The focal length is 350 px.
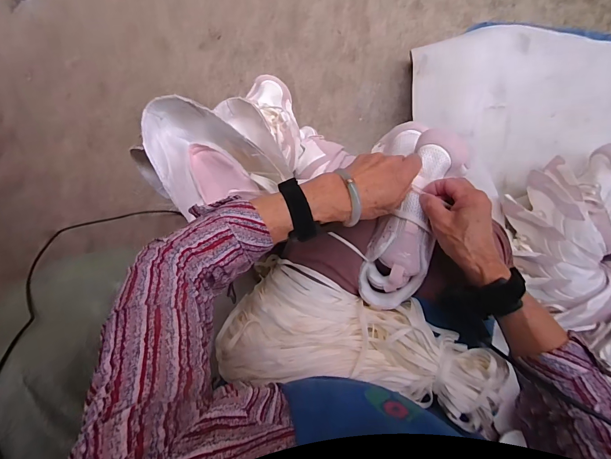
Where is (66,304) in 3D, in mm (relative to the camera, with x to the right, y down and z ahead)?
(-442, 138, 643)

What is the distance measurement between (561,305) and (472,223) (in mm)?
501

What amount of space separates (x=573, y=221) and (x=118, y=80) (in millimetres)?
1152

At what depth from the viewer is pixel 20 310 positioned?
615mm

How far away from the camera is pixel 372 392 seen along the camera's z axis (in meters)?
0.39

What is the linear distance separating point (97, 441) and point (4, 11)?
1.30 meters

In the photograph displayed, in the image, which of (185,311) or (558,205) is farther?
(558,205)

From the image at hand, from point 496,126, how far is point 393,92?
267mm

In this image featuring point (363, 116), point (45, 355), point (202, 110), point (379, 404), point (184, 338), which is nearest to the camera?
point (184, 338)

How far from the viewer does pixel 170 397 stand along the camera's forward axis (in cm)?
24.3

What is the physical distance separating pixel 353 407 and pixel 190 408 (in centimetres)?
17.5

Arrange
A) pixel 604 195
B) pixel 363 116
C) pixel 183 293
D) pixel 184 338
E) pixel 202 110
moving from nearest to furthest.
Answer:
pixel 184 338
pixel 183 293
pixel 202 110
pixel 604 195
pixel 363 116

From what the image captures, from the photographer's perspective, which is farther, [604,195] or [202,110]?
[604,195]

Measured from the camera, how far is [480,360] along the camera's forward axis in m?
0.43

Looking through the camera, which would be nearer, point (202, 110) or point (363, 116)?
point (202, 110)

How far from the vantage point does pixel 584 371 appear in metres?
0.35

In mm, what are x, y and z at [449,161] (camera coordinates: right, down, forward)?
(185, -87, 448)

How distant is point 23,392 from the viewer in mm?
507

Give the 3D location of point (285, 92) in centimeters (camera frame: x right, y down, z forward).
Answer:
(-4.4, -29.2, 74.5)

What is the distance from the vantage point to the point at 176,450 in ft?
0.68

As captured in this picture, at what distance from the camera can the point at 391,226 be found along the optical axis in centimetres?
46.2

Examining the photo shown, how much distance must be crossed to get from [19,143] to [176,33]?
533 millimetres

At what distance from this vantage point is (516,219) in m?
0.74
